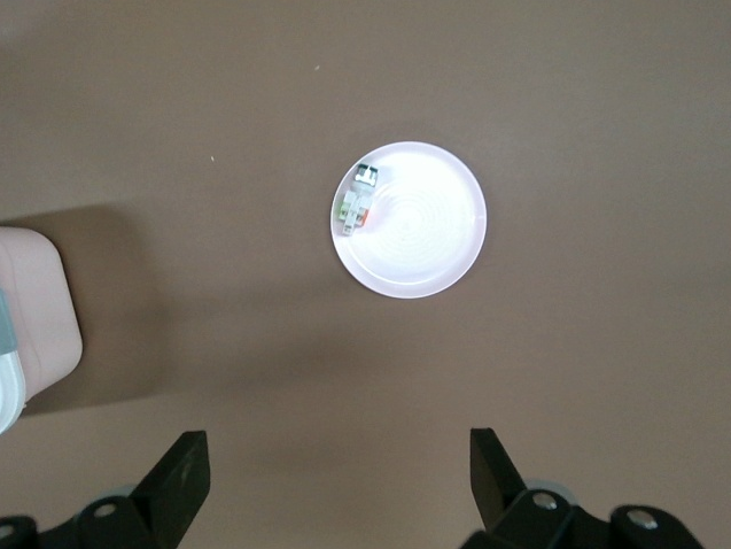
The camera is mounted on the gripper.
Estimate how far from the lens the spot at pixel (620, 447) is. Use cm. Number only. 56.8
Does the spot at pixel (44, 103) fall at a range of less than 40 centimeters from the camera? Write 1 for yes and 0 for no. 0
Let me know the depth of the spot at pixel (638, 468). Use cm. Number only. 57.1
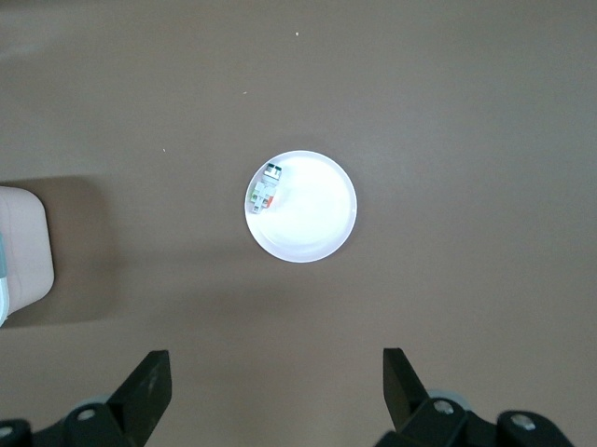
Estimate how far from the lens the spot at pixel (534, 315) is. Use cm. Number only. 61.5
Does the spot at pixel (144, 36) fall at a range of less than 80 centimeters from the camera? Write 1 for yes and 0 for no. 1
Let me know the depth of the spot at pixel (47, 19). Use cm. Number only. 60.0
